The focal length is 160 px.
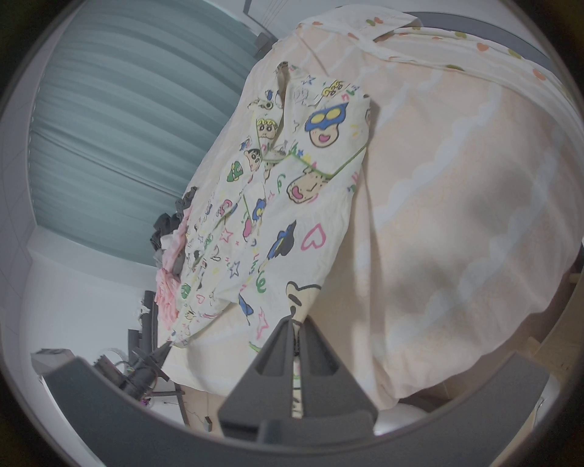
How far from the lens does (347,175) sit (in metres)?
0.122

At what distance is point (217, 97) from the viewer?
3.332 ft

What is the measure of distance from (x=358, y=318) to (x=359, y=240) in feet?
0.187

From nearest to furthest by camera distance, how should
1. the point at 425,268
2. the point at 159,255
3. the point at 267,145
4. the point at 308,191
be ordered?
the point at 425,268 < the point at 308,191 < the point at 267,145 < the point at 159,255

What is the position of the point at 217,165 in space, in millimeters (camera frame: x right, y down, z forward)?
(-289, -265, 551)

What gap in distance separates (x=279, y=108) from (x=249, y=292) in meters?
0.279

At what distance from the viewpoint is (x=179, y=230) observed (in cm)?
57.1

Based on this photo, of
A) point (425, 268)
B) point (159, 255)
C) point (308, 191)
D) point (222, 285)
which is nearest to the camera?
point (425, 268)

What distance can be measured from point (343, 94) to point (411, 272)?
0.207m

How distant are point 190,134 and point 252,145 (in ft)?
4.658

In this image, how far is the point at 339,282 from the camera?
0.115m

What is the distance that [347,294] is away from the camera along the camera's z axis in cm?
10.9

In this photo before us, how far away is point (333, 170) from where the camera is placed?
13.4cm

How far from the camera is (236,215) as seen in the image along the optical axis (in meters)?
0.246

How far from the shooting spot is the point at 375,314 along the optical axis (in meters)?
0.095

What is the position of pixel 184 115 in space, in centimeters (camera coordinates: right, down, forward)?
(-93.6, -103.5, 100.7)

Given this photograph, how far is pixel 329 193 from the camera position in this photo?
0.121 metres

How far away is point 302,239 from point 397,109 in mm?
165

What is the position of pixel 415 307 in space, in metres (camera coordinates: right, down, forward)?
(0.081, 0.048, 0.080)

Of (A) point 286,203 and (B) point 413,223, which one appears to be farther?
(A) point 286,203

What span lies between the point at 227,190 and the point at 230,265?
181 mm

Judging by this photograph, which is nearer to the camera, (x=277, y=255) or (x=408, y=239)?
(x=408, y=239)

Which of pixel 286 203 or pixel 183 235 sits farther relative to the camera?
pixel 183 235
